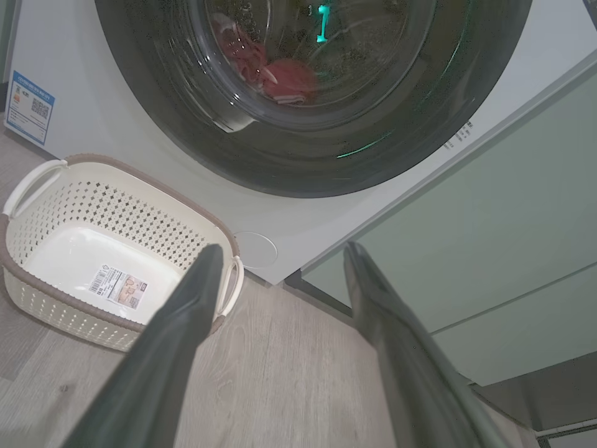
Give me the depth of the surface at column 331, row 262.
0.698 metres
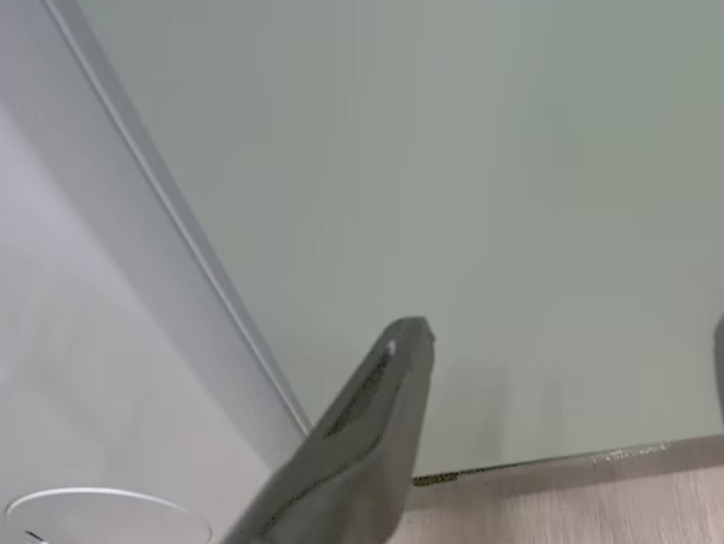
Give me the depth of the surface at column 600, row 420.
0.417 metres
